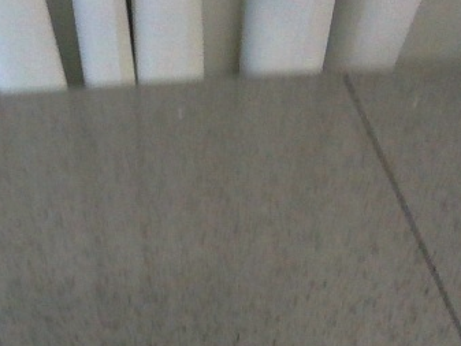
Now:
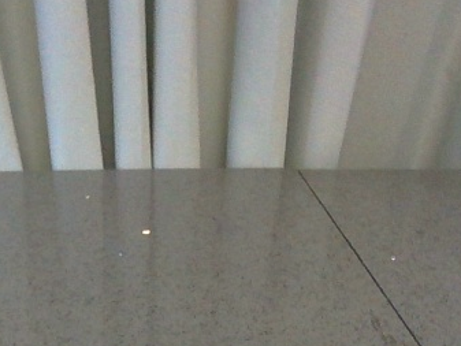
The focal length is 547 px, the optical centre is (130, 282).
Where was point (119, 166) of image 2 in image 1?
[89, 78]
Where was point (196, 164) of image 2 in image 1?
[198, 70]
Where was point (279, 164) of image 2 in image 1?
[317, 64]
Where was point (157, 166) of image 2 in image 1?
[143, 75]
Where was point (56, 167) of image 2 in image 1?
[1, 86]
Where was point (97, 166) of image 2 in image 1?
[58, 80]
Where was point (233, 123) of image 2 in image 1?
[252, 10]
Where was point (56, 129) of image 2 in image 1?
out of view
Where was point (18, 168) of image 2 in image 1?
out of view
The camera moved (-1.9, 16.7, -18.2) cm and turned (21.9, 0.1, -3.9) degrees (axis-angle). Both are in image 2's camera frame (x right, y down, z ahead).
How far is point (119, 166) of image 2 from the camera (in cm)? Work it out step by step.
Match in image 1: (89, 78)
Lens distortion: small
Without the rotation = (89, 78) rotated by (-21.9, -0.1, 3.9) degrees = (97, 294)
Parallax in y = 294 - 166 = 128 px
Pixels from centre = 294 - 282 = 12 px
Depth = (focal length * move down - pixels from centre * move ahead) / parallax = (547 * 16.7 - 12 * (-18.2)) / 128 = (9134.9 - (-218.4)) / 128 = 9353.3 / 128 = 73.1 cm
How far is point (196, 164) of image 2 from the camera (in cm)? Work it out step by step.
Match in image 1: (198, 70)
Lens distortion: small
Without the rotation = (198, 70) rotated by (-21.9, -0.1, 3.9) degrees = (199, 293)
Parallax in y = 293 - 164 = 129 px
Pixels from centre = 293 - 282 = 11 px
Depth = (focal length * move down - pixels from centre * move ahead) / parallax = (547 * 16.7 - 11 * (-18.2)) / 129 = (9134.9 - (-200.2)) / 129 = 9335.1 / 129 = 72.4 cm
